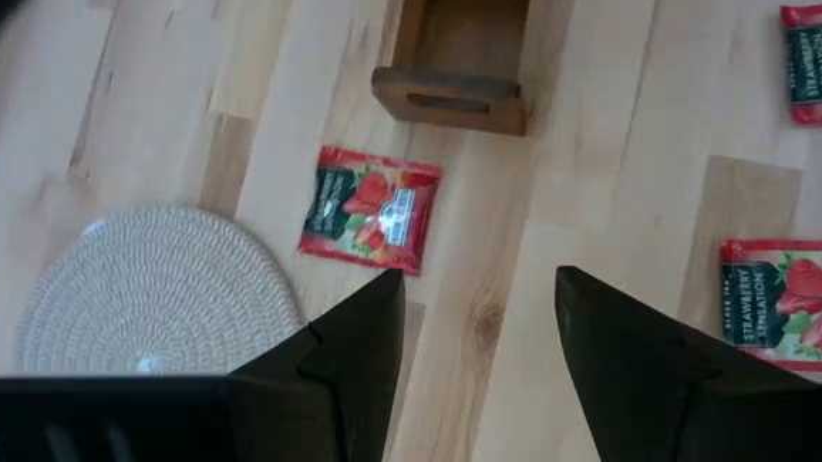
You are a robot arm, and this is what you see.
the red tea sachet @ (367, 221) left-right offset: left by 0.05 m
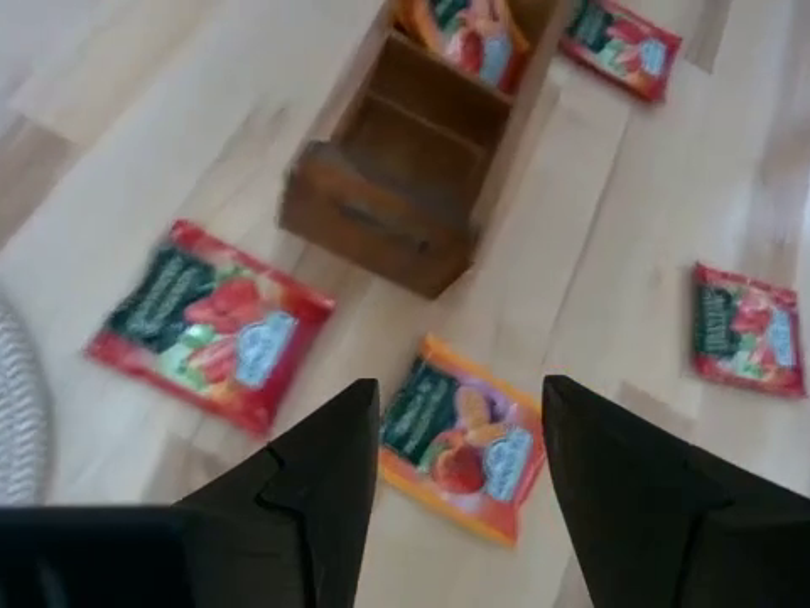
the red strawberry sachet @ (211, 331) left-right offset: left by 0.09 m
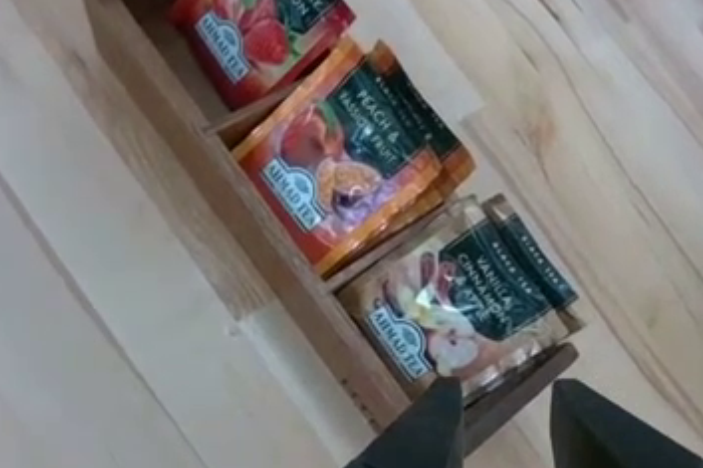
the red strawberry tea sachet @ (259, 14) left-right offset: left by 0.09 m
